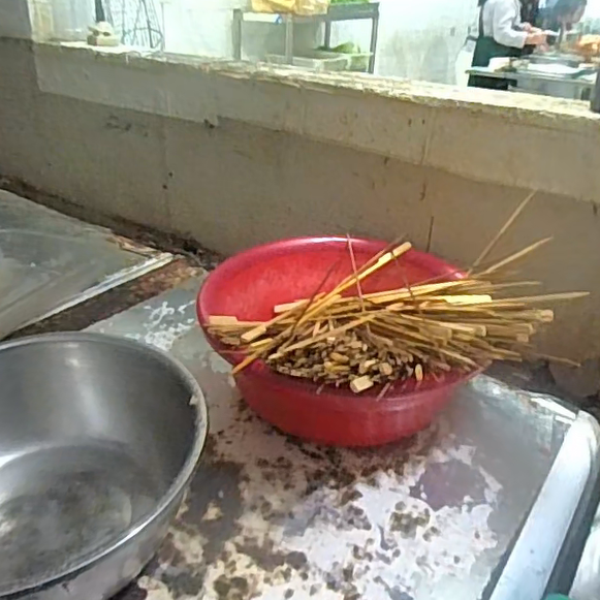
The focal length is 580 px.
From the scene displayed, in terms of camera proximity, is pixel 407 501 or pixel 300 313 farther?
pixel 300 313

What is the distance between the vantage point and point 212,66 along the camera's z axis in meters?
0.981

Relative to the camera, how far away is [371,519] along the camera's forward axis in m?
0.590

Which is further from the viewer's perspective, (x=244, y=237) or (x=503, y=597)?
(x=244, y=237)

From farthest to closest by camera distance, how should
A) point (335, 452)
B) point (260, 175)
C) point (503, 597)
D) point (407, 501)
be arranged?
point (260, 175) → point (335, 452) → point (407, 501) → point (503, 597)

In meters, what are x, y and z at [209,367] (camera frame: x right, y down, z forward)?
(-0.127, 0.092, 0.814)

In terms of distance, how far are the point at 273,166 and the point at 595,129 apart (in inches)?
20.00

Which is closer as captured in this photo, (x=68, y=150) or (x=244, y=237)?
(x=244, y=237)

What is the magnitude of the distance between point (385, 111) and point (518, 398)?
1.393ft

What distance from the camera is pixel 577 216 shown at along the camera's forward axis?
2.379ft

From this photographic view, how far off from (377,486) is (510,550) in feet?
0.461

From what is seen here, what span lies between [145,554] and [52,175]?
1220mm

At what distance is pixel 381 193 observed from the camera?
34.77 inches

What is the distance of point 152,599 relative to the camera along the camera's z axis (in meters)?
0.510

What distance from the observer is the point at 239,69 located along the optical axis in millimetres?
957

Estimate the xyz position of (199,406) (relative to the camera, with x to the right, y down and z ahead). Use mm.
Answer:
(-94, 99, 550)

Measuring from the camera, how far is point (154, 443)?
611mm

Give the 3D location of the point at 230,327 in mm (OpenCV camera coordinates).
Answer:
(-76, 29, 637)

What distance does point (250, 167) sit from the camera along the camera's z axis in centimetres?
103.0

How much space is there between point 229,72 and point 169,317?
1.359 feet

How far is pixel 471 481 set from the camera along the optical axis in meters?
0.643

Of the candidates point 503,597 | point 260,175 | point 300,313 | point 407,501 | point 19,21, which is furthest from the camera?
point 19,21

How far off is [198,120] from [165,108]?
0.100m
